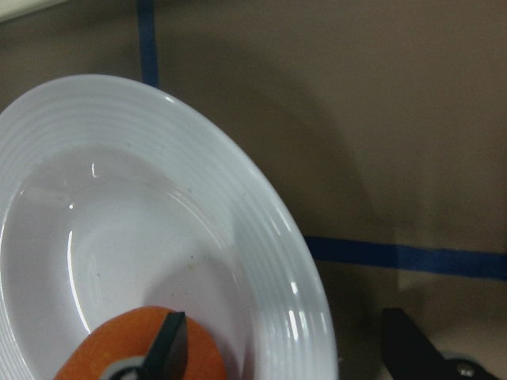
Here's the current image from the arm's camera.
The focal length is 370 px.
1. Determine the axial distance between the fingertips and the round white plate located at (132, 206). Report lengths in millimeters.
around 25 millimeters
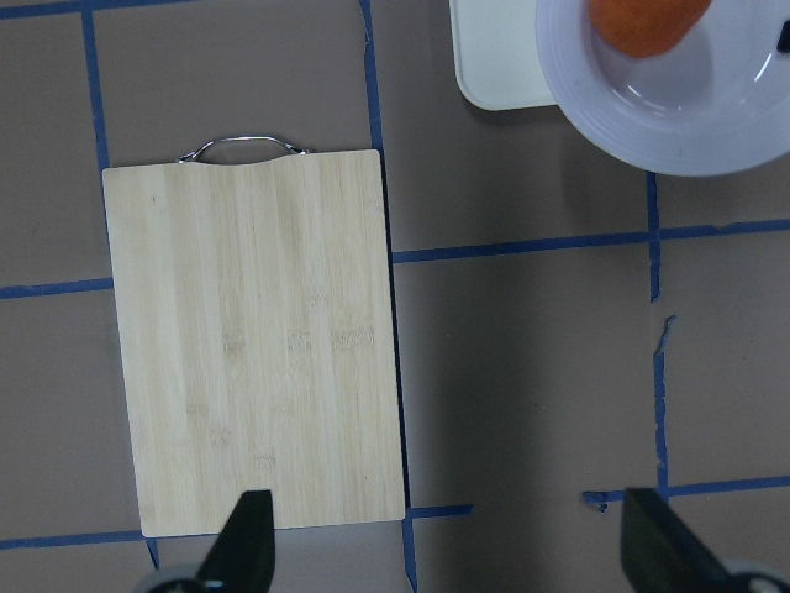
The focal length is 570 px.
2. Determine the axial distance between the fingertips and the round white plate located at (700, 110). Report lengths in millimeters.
around 280 millimeters
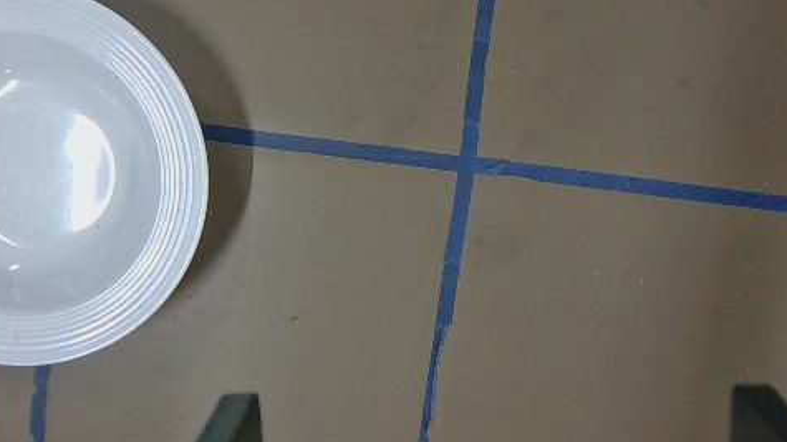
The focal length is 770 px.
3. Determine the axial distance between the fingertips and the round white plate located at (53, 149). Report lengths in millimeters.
around 306 millimeters
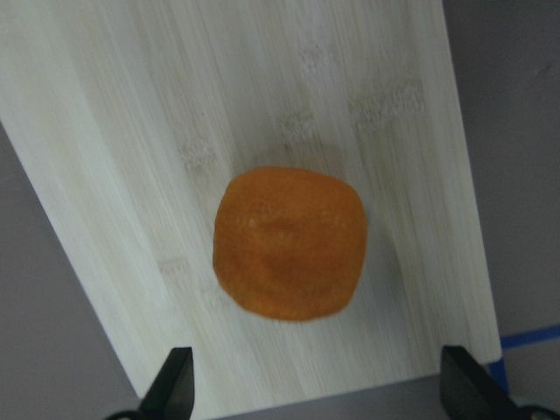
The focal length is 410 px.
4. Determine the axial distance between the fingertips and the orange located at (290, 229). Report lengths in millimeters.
around 12 millimeters
